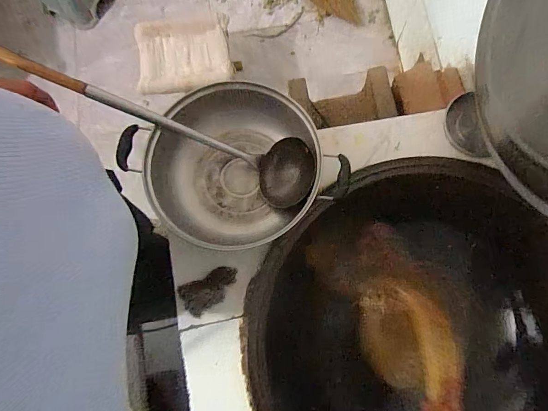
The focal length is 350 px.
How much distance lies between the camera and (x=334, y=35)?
139.7 centimetres

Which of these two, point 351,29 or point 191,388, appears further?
point 351,29

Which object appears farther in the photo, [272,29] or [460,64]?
[272,29]

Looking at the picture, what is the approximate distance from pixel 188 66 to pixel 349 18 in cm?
71.1

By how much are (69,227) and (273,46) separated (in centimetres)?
130.5

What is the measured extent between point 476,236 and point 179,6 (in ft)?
5.192

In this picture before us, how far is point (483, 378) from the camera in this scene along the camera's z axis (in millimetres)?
554

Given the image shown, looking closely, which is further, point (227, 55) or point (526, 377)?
point (227, 55)

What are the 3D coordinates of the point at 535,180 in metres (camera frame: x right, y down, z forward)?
(0.364, -0.035, 0.448)

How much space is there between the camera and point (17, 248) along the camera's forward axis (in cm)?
31.5

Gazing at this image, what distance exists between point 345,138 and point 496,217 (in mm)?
298

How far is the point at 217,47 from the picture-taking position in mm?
1195

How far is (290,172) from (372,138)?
15.9cm

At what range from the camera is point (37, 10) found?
5.071ft

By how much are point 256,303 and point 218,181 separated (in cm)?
21.6

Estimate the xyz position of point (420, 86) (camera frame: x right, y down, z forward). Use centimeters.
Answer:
(41.4, -33.5, 93.7)

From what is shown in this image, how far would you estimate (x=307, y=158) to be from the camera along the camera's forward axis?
56.5 cm

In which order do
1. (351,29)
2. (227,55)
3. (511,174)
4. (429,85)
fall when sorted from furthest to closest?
(351,29) → (227,55) → (429,85) → (511,174)

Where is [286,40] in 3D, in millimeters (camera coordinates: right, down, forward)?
(56, -677, 1425)

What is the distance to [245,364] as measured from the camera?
54.6 cm

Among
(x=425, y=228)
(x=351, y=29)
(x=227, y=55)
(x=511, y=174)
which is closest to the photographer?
(x=511, y=174)

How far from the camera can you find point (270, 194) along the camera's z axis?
59.5 cm

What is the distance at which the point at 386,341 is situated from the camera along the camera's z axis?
0.661 meters
